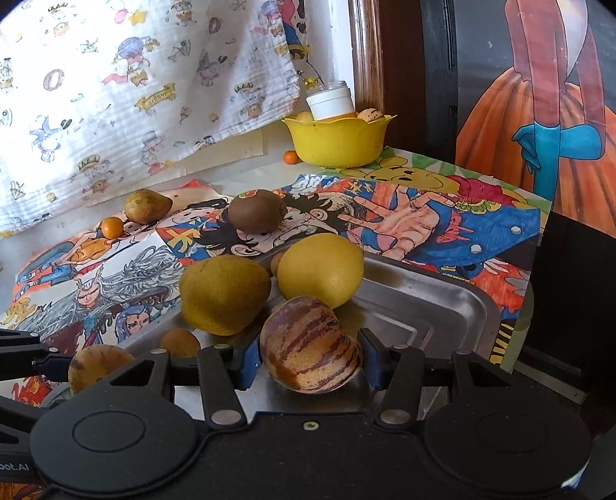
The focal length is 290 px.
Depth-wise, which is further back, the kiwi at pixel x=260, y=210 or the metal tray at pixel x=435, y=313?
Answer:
The kiwi.
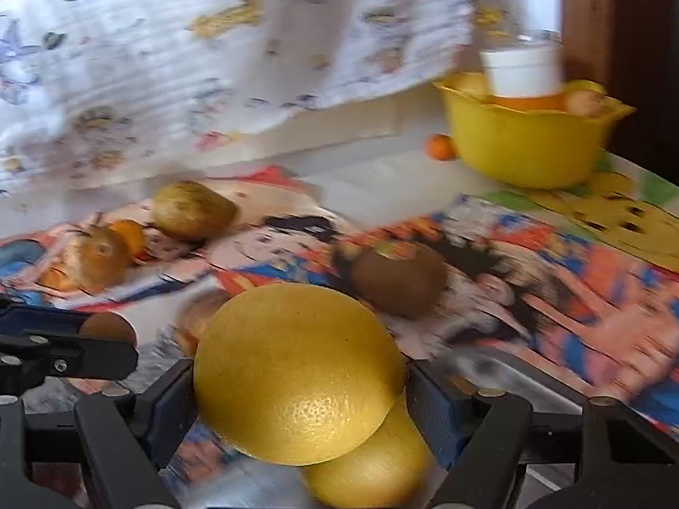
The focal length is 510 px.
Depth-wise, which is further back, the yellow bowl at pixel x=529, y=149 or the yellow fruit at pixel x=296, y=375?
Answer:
The yellow bowl.
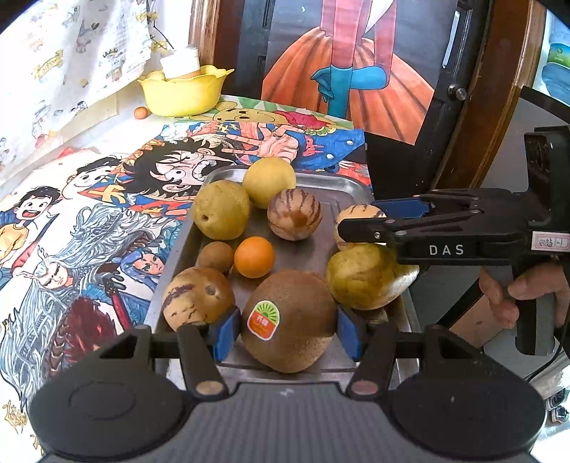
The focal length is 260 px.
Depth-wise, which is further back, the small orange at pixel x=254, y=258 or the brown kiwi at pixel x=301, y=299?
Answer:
The small orange.
